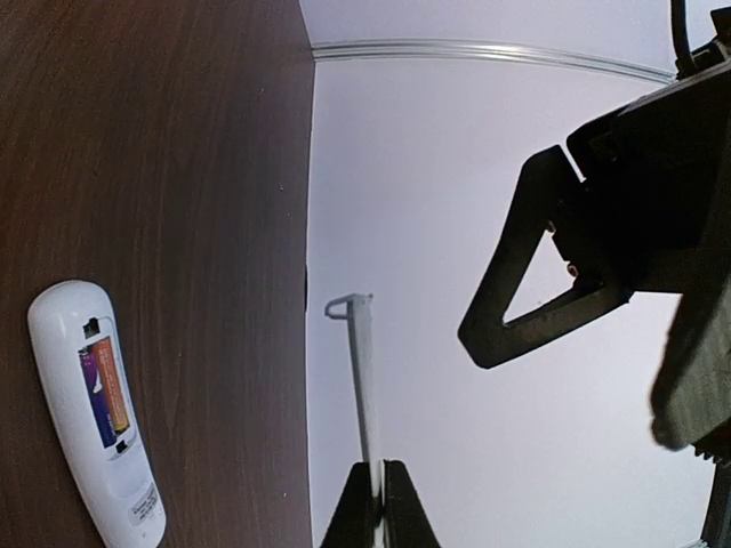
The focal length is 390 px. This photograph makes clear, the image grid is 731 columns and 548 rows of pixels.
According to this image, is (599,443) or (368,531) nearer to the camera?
(368,531)

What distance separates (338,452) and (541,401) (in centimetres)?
38.9

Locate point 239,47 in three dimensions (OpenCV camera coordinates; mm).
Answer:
(-128, -218, 319)

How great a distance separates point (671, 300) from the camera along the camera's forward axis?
68.3 cm

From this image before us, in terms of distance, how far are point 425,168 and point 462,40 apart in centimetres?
32.6

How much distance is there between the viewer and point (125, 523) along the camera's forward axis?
12.6 centimetres

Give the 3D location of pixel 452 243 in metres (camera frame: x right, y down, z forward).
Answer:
(0.151, -0.051, 0.703)

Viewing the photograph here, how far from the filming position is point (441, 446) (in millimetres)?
646

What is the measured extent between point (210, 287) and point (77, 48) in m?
0.204

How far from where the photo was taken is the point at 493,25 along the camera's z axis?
678mm

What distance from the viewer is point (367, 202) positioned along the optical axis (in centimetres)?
71.3

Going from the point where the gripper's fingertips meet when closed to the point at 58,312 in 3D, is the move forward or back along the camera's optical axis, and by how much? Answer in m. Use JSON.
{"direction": "forward", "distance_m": 0.021}

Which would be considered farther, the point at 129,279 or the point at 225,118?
the point at 225,118

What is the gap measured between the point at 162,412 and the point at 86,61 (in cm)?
20.1

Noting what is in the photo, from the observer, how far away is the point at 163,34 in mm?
192

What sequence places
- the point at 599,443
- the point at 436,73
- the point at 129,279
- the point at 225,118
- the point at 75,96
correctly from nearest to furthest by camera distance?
the point at 75,96
the point at 129,279
the point at 225,118
the point at 599,443
the point at 436,73

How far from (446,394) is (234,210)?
1.630 ft

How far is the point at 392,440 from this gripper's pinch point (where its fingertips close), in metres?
0.610

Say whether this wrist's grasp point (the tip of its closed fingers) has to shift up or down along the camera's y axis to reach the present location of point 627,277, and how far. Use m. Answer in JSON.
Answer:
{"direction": "up", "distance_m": 0.052}

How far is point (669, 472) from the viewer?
61.9 centimetres

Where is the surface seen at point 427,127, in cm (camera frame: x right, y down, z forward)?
(11.5, -29.0, 74.0)

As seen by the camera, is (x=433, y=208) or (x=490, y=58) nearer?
(x=433, y=208)

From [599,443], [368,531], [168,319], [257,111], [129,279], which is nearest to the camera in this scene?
[368,531]

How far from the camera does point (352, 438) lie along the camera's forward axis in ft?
2.115

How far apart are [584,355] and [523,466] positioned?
9.63 inches

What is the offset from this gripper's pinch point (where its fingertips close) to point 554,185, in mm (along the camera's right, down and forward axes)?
(60, -83, 26)

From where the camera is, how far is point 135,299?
0.614 feet
